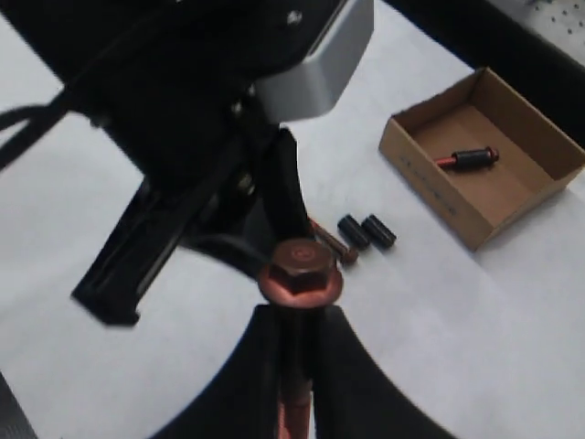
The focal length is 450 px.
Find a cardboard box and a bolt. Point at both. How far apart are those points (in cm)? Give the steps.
Cardboard box: pixel (427, 183), depth ~ 45.6 cm
Bolt: pixel (299, 273), depth ~ 9.6 cm
Difference across the image ~ 13.5 cm
Depth difference = 45.6 - 9.6 = 36.0 cm
Total distance = sqrt(difference across the image**2 + depth difference**2) = sqrt(13.5**2 + 36.0**2) = 38.4 cm
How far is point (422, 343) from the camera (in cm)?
39.7
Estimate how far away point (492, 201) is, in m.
0.468
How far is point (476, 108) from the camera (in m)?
0.536
